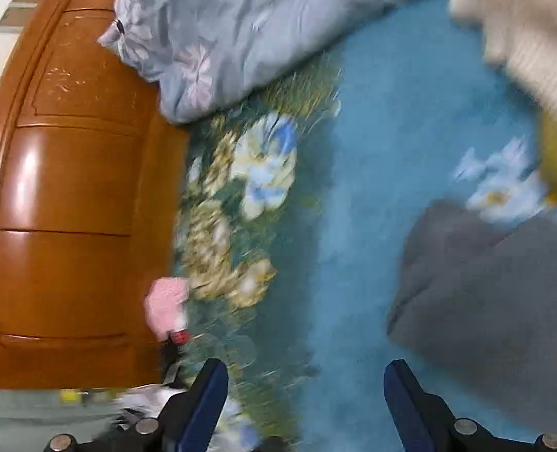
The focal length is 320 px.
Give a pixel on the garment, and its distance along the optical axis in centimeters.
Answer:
[553,330], 17.9 centimeters

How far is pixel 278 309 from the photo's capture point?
1.448 feet

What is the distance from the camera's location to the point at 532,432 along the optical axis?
167 mm

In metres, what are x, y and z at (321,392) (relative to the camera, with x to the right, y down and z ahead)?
(0.054, 0.213, 0.363)

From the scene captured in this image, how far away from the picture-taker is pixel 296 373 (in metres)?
0.401

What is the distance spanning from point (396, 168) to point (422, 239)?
8.5cm

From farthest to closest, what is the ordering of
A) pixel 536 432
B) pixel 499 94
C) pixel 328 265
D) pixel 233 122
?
pixel 233 122, pixel 328 265, pixel 499 94, pixel 536 432

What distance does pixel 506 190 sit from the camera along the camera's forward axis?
9.11 inches

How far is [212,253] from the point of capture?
1.964ft

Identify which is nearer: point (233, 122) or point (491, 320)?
point (491, 320)

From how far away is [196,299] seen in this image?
24.96 inches

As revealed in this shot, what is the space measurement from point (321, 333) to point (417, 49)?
14.78 inches

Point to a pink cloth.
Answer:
(166, 305)

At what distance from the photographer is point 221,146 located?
0.615 metres

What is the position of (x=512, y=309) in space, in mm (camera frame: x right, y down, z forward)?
(205, 65, 214)

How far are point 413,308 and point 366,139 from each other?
202mm

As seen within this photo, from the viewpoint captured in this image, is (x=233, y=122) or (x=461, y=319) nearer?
(x=461, y=319)

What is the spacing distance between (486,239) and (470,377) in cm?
13.3

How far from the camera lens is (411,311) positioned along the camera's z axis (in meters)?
0.290

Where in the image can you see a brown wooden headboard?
[56, 228]
